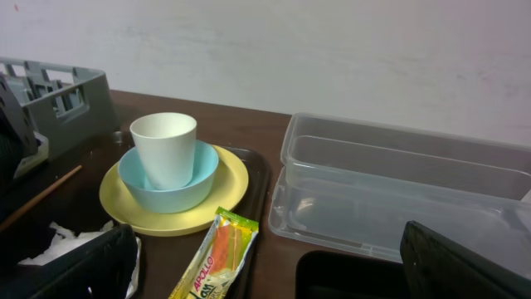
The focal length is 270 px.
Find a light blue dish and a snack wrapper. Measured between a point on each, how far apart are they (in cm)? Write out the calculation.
Light blue dish: pixel (174, 200), depth ≈ 29.7 cm
Snack wrapper: pixel (216, 265), depth ≈ 25.1 cm
Difference in the image plane ≈ 7.5 cm
Depth difference = 29.7 - 25.1 = 4.6 cm
Total distance = √(difference in the image plane² + depth difference²) = √(7.5² + 4.6²) = 8.8 cm
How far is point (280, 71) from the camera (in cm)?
56.6
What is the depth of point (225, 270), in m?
0.249
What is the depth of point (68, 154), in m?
0.395
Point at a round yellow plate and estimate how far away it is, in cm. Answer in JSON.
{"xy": [181, 223], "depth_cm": 30.6}
